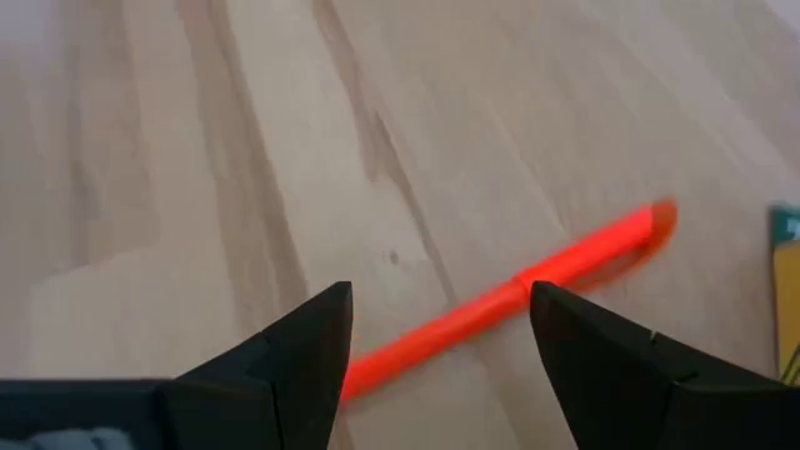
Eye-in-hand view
the orange marker @ (613,250) lateral position vs fingertips (meters; count left as positive): -0.060
the orange marker @ (613,250) offset from the fingertips along pointing direction (meters): 0.027
